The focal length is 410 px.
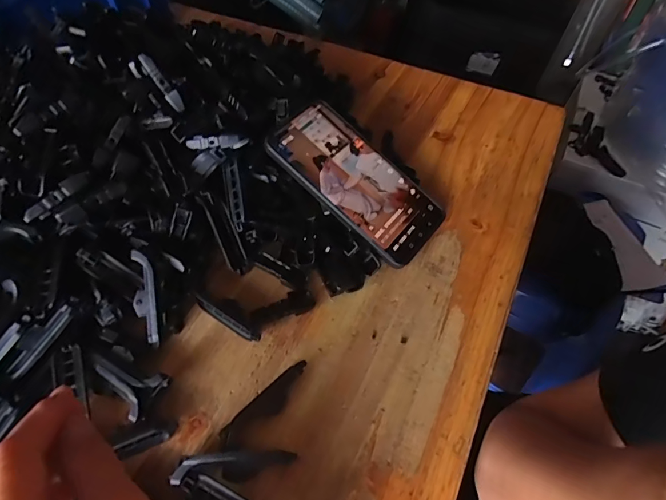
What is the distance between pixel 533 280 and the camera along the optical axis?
629mm

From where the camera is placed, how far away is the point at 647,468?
0.371 feet

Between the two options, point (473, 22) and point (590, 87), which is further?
point (473, 22)

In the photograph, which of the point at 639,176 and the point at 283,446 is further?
the point at 639,176

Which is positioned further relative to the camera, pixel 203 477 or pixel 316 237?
pixel 316 237

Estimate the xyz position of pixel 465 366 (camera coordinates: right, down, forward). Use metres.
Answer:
(0.099, 0.087, 0.302)

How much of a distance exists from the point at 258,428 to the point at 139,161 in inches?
8.69

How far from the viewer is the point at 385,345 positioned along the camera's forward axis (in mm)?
315

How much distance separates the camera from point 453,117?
478 mm

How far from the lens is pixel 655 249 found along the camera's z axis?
0.826 meters

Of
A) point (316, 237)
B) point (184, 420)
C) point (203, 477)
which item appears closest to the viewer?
point (203, 477)

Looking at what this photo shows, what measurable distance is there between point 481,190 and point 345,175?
146 mm

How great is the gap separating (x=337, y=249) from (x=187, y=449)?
7.08 inches

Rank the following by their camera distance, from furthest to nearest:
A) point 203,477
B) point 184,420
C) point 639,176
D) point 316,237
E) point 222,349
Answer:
point 639,176
point 316,237
point 222,349
point 184,420
point 203,477

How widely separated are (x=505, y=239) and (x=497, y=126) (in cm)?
16.8

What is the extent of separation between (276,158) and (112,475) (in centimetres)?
25.2

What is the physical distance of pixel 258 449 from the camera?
10.46 inches

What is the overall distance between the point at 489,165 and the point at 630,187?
52.1cm

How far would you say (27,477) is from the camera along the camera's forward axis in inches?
6.31

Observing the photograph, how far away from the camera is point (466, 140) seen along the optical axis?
1.493ft

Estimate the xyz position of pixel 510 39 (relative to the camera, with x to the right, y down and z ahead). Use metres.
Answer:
(0.468, -0.555, 1.067)

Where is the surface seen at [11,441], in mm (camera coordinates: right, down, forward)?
(-128, 76, 167)

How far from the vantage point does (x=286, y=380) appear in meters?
0.300
